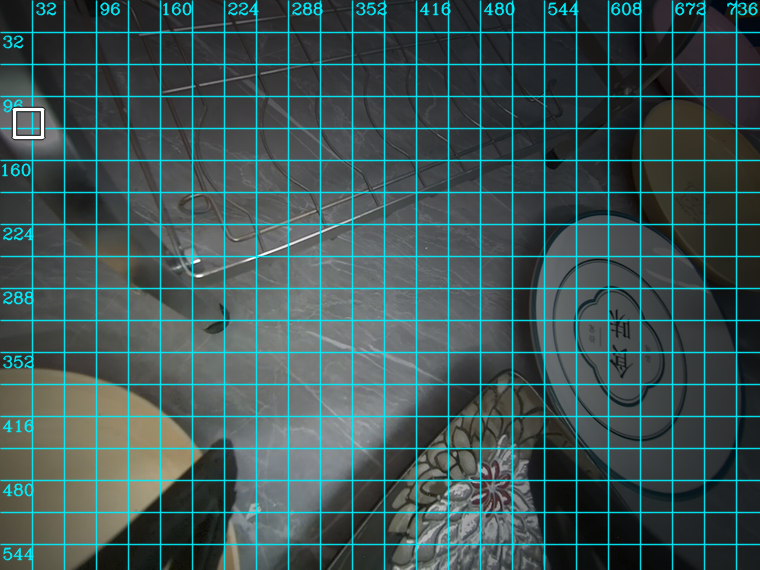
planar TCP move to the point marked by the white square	Left by 7cm, up by 8cm.
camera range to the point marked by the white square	7cm.
